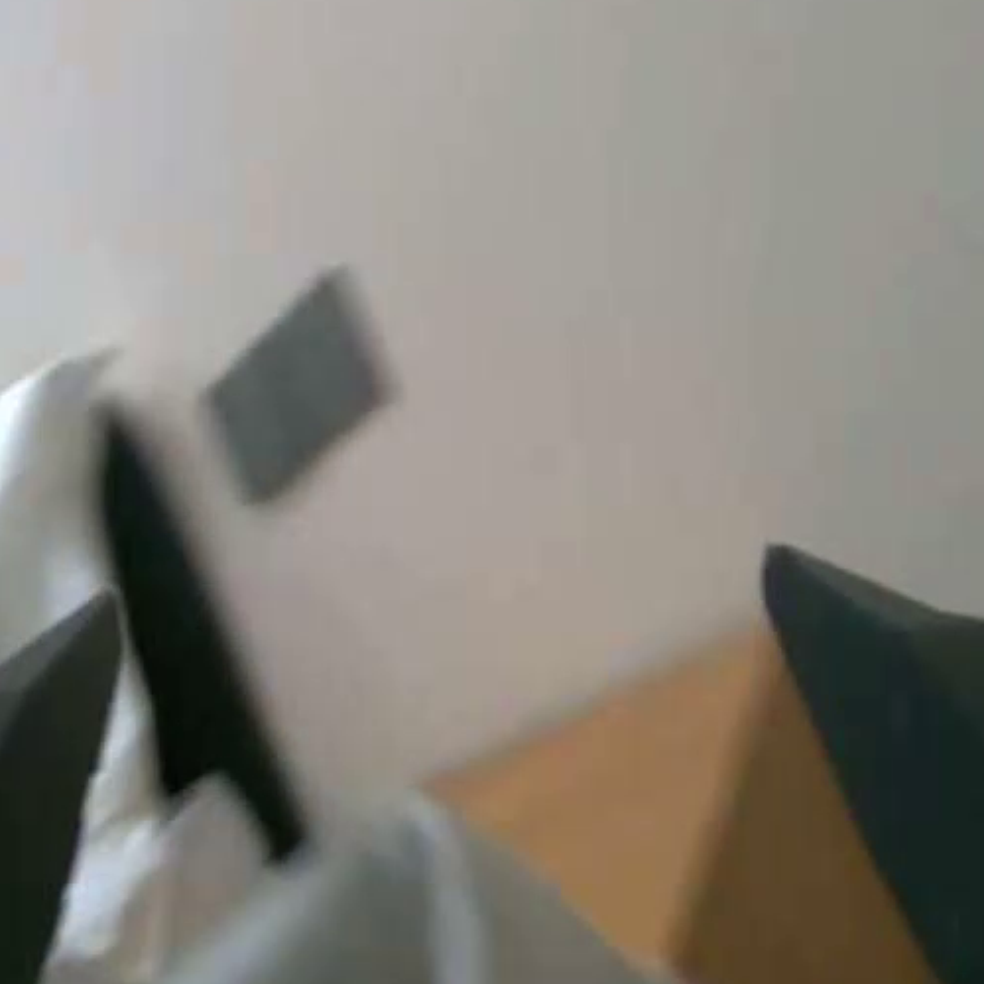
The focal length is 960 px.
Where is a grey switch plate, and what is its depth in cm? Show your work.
Location: (304, 386)
Edges: (228, 451), (363, 329)
Span in the image = sqrt((363 - 228)**2 + (451 - 329)**2) = 182 px
Real span ~ 16.3 cm
Depth = focal length * real span / span in the image = 960 * 16.3 / 182 = 86.0 cm
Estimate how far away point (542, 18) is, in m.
0.666
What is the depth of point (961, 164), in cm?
56.8
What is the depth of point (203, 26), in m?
0.795
